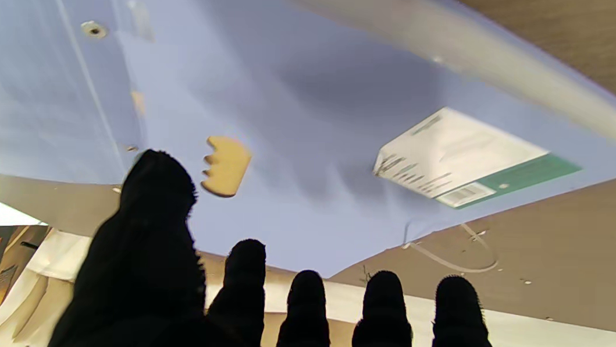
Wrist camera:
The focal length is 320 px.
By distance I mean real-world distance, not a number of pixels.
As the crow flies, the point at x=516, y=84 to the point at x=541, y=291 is 305 mm.
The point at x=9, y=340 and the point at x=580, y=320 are 1319 mm apart.
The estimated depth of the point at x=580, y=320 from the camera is 377 mm.
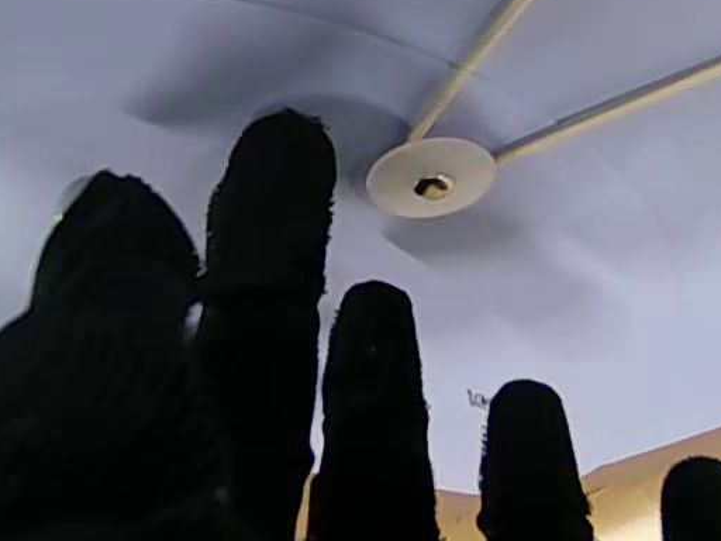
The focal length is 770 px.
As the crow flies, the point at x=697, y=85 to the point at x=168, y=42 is 83 mm.
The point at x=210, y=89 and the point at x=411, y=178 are 39 mm apart.
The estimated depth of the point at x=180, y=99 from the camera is 120 mm.
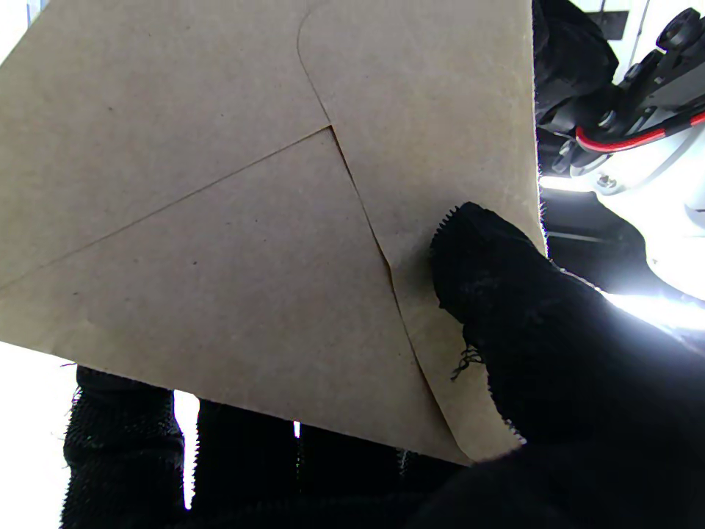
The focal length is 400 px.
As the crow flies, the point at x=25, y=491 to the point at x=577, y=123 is 549 mm.
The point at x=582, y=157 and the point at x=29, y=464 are 527 mm apart.
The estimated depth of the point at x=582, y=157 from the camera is 252 mm.
